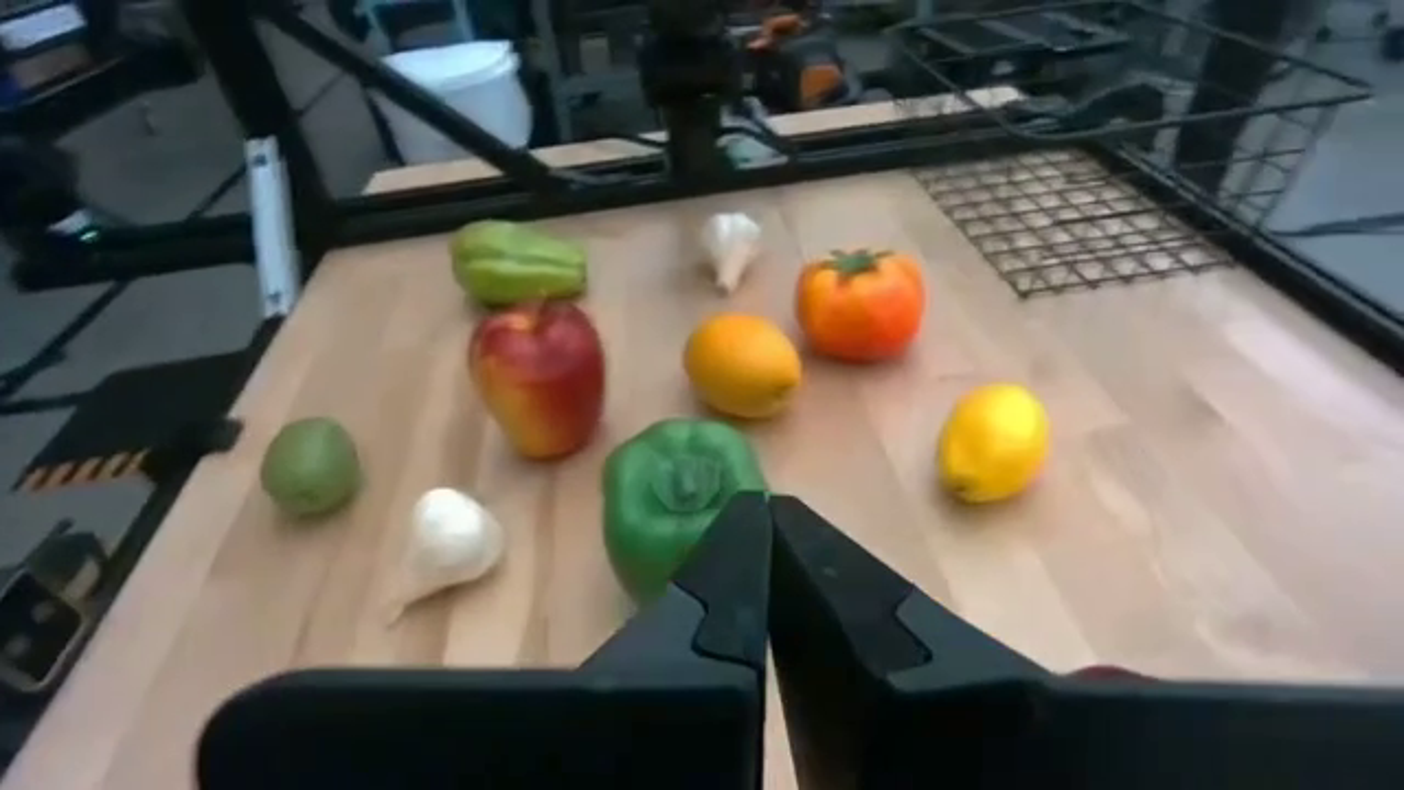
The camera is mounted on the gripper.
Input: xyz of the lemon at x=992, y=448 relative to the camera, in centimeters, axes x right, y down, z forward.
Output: (13.7, 2.4, 34.0)
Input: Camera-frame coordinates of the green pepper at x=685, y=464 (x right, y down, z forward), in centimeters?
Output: (-0.9, 2.7, 29.9)
